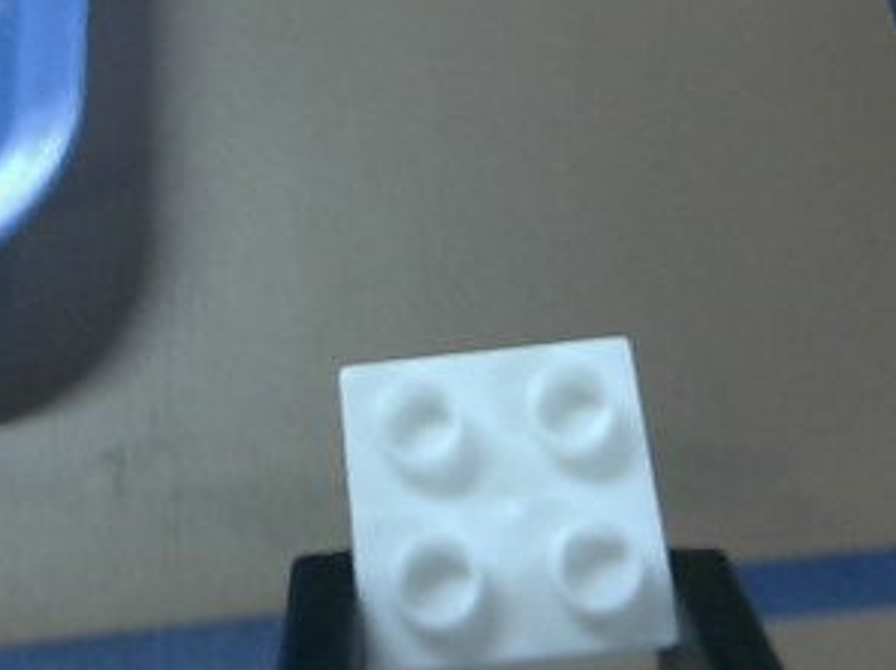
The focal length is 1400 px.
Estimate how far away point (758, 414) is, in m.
0.252
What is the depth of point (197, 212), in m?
0.284
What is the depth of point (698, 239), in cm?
27.1
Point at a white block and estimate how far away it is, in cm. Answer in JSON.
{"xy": [505, 514], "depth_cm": 14.2}
